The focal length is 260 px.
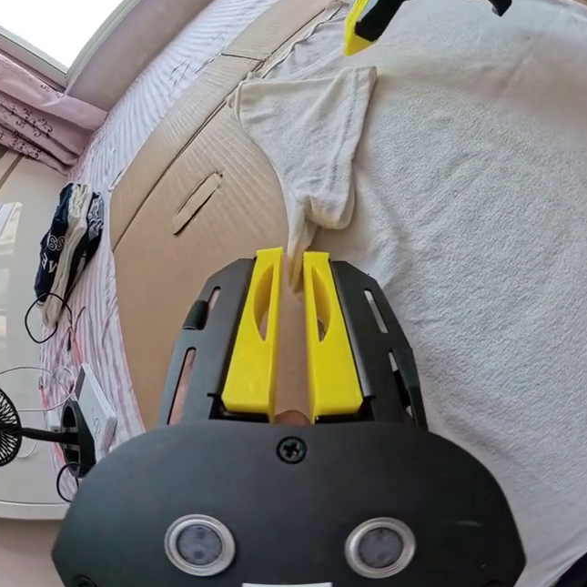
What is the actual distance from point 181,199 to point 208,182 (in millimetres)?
80

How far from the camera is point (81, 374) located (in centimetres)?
54.8

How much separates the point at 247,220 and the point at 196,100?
0.512 metres

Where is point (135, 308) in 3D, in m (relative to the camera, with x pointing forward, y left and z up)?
(0.465, 0.321, -0.041)

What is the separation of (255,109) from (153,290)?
0.385 m

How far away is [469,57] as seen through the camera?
7.30 inches

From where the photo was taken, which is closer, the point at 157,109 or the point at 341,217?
the point at 341,217

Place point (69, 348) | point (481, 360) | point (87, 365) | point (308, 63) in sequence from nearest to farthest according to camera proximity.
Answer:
point (481, 360) < point (308, 63) < point (87, 365) < point (69, 348)

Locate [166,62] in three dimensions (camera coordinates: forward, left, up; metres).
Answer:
(1.059, 0.815, 1.437)

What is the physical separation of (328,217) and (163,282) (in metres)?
0.323

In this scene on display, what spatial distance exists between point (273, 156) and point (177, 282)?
0.823 ft

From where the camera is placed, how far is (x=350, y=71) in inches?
11.00

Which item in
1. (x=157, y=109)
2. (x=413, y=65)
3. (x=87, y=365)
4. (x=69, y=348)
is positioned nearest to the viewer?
(x=413, y=65)

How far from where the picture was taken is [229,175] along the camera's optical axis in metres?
0.382

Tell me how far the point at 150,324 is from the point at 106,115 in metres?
2.409

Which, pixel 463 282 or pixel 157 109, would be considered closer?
pixel 463 282

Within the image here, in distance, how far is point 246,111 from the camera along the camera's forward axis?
0.387m

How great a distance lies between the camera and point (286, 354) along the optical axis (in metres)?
0.267

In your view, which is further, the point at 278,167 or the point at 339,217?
the point at 278,167

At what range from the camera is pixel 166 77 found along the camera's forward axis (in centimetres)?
91.2

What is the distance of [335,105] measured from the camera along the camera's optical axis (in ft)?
0.938

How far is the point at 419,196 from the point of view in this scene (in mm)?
217

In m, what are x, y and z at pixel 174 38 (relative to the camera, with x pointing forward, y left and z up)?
(1.308, 1.030, 2.129)
